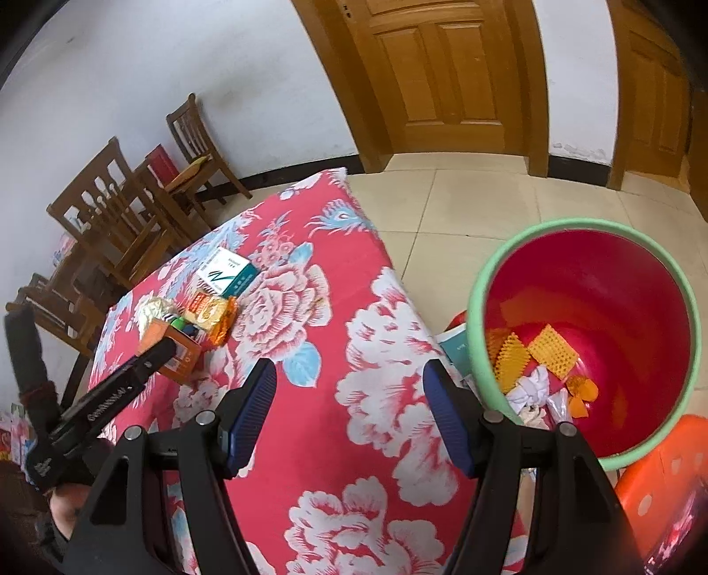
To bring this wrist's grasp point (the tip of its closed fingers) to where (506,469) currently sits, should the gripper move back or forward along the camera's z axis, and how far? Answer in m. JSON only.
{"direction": "back", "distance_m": 0.079}

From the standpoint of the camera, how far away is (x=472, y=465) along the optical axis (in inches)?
2.37

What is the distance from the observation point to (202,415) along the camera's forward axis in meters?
0.072

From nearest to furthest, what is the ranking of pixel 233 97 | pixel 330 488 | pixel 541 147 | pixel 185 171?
pixel 330 488 < pixel 541 147 < pixel 233 97 < pixel 185 171

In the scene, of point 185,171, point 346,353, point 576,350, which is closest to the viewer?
point 346,353

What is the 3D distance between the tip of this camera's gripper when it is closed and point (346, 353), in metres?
0.069

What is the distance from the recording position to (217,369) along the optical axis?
22.8 centimetres

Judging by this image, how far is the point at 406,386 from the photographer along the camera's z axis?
0.167 meters

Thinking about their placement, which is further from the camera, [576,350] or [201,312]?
[576,350]

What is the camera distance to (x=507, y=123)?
3.300 ft

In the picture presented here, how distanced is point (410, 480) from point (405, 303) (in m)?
0.127

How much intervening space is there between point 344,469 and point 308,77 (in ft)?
4.892

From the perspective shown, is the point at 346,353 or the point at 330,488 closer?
the point at 330,488

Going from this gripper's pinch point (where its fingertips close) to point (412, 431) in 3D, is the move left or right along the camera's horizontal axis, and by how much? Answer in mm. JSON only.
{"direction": "right", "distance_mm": 36}

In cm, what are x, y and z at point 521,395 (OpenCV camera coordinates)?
(24.2, 14.5, 31.3)

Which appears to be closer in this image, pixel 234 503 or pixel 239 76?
pixel 234 503

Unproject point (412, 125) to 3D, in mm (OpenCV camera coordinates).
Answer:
(333, -920, 1263)

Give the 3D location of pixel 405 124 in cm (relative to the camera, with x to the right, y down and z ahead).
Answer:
(30.1, -93.3, 127.7)

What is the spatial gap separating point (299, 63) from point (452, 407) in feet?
4.880

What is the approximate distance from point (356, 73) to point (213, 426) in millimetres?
1494

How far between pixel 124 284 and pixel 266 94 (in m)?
1.221

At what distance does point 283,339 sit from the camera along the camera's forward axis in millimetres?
225

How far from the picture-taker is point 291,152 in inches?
58.75

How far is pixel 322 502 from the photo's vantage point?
0.135 metres

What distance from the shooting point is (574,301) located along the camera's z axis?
11.02 inches

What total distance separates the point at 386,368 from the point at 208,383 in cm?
16.8

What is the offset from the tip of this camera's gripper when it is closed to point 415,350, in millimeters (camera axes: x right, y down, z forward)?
(43, 3, 50)
